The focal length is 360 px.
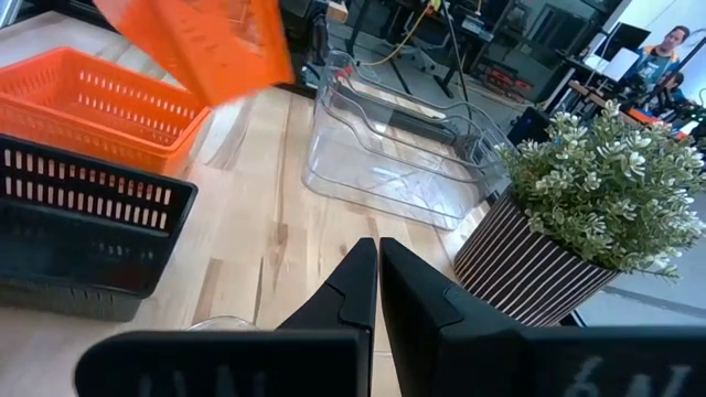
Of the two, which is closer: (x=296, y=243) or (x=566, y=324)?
(x=296, y=243)

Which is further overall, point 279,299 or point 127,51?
point 127,51

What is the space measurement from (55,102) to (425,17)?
370.1cm

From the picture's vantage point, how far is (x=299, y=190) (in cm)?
41.8

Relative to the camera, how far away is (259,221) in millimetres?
355

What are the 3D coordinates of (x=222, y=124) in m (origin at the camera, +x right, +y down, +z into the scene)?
(-0.164, -0.092, 0.460)

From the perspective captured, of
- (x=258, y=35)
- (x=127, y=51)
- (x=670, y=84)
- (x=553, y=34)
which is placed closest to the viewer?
(x=258, y=35)

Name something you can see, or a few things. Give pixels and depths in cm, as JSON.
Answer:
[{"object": "person", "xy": [667, 55], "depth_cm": 314.4}]

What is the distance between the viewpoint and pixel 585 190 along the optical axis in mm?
292

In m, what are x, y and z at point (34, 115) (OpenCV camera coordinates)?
(-0.247, -0.063, 0.279)

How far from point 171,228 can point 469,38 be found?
400.1 cm

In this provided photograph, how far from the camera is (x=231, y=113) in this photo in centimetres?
48.7

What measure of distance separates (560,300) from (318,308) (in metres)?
0.350

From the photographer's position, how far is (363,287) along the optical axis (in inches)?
2.87

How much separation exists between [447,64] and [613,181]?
3.790 meters

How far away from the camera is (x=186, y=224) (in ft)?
1.039

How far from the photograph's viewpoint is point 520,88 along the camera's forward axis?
422.8 centimetres

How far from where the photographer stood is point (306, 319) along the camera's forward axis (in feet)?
0.198
